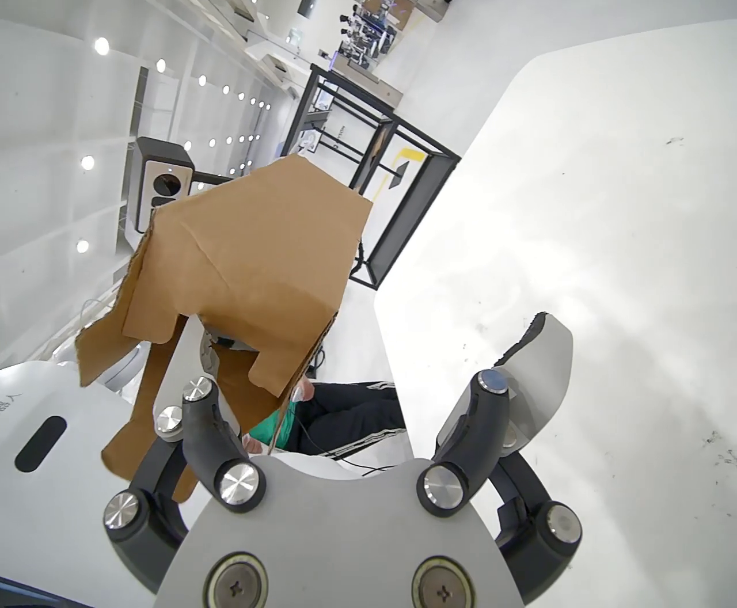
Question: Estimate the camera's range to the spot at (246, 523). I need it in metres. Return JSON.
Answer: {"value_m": 0.053}

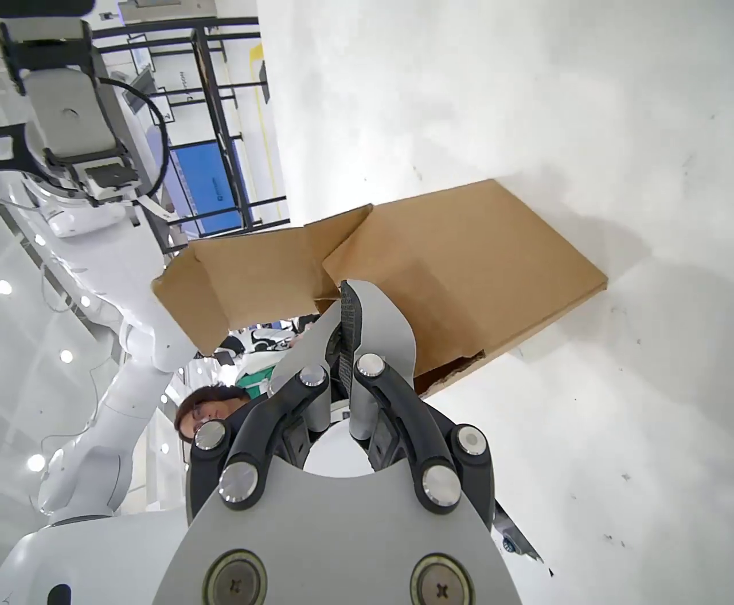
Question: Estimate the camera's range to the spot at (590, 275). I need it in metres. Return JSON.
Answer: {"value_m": 0.113}

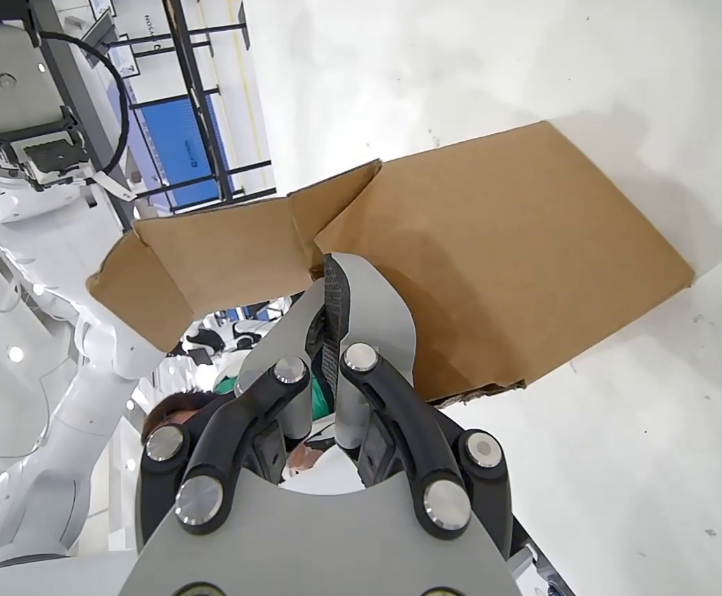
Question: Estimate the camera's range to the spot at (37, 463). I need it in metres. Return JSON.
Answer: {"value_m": 0.430}

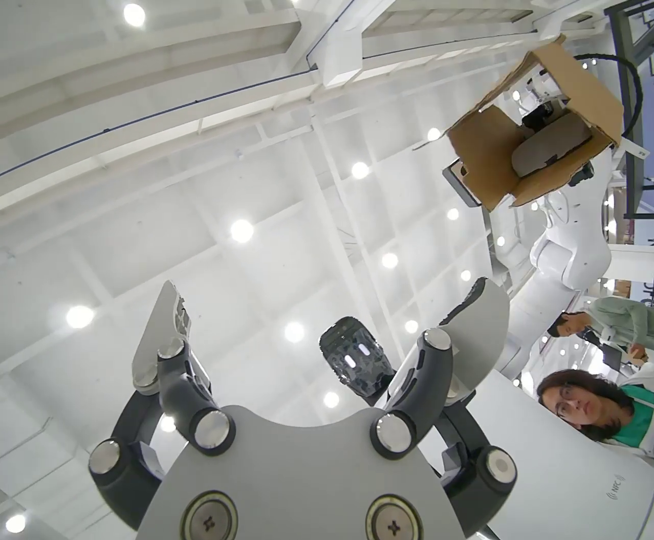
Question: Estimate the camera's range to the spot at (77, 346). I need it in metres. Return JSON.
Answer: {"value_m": 3.103}

